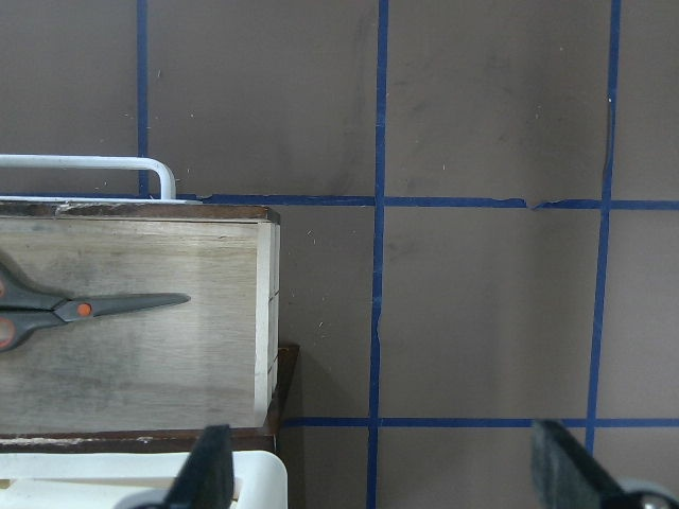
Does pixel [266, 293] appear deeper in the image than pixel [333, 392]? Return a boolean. false
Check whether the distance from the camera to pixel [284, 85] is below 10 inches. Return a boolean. false
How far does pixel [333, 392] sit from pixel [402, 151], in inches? 10.5
